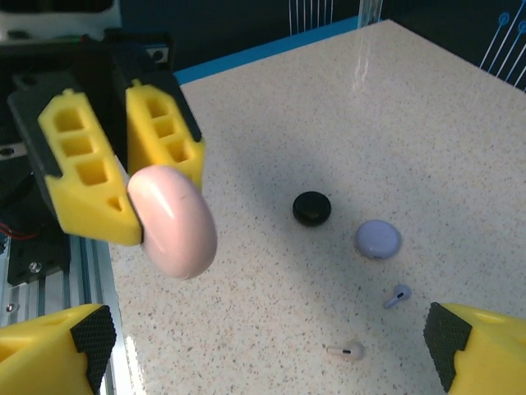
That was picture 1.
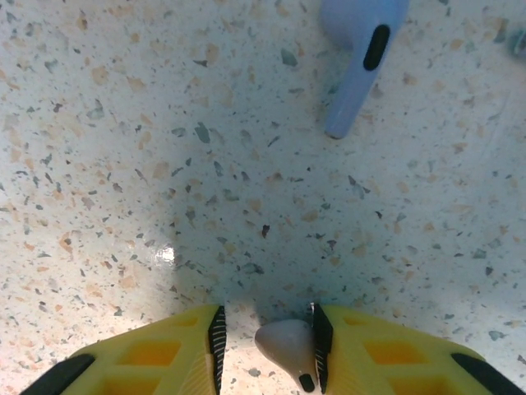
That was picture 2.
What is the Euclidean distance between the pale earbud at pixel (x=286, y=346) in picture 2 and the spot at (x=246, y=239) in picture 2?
1.2 inches
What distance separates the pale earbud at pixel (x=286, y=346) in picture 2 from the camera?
About 3.4 inches.
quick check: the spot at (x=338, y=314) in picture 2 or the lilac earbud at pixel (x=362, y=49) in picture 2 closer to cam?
The lilac earbud at pixel (x=362, y=49) in picture 2 is nearer.
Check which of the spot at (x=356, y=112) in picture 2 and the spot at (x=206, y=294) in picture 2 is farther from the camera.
I think the spot at (x=206, y=294) in picture 2.
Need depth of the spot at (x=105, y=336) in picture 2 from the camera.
About 4.0 inches from the camera.
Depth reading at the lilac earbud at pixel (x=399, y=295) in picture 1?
I'd say 13.3 inches.
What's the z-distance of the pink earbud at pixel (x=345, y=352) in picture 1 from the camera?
It's 11.9 inches away.
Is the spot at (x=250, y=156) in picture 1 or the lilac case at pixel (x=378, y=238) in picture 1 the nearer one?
The nearer one is the lilac case at pixel (x=378, y=238) in picture 1.
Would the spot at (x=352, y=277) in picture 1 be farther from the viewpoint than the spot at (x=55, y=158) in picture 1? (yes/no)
yes
